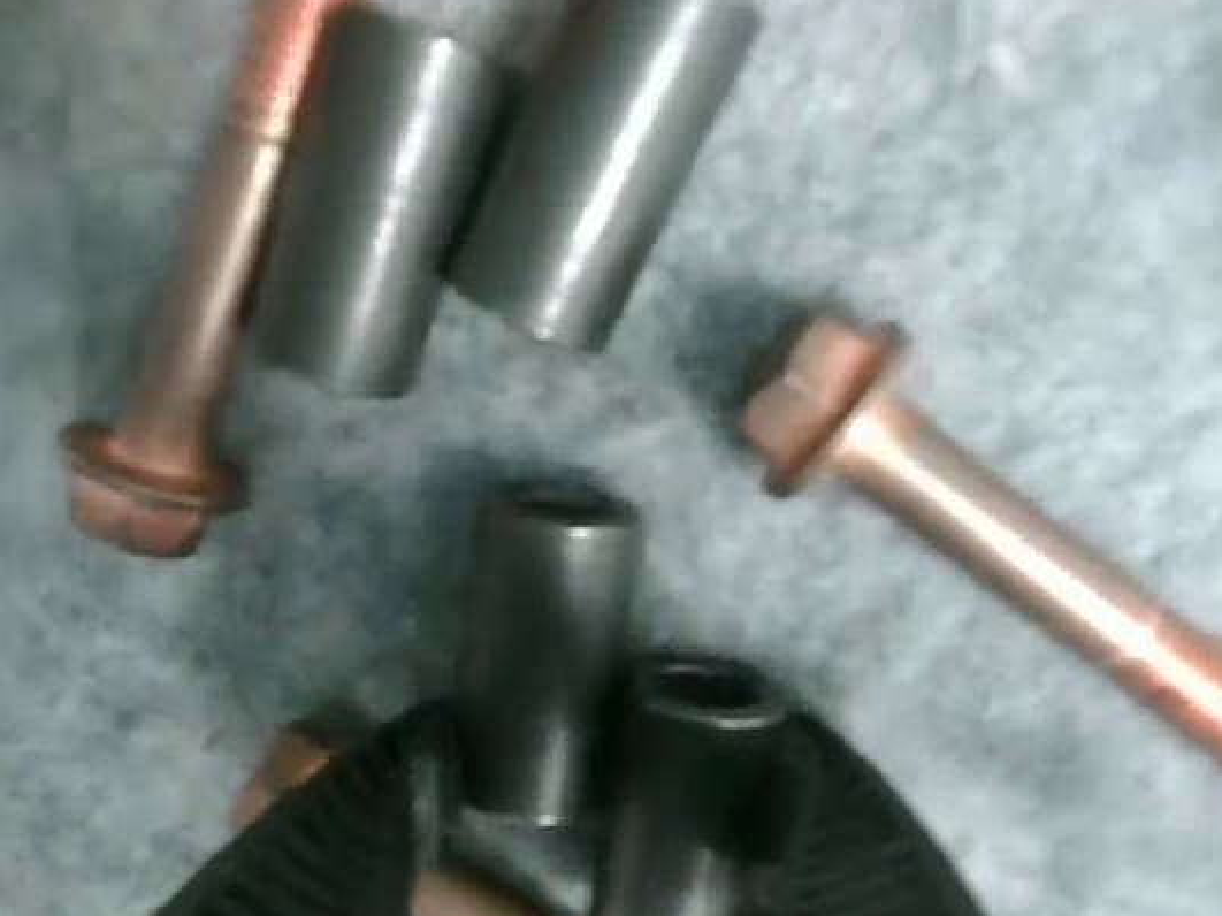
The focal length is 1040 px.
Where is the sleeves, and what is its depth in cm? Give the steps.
Location: (369, 215)
Opposite edges: (280, 173), (452, 234)
Size in pixels = √((452 - 280)² + (234 - 173)²) = 182 px
Real size ≈ 1.8 cm
Depth = focal length · real size / size in pixels = 1040 · 1.8 / 182 = 10.3 cm
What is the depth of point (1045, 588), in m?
0.100
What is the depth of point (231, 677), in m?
0.126
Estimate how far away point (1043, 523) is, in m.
0.100
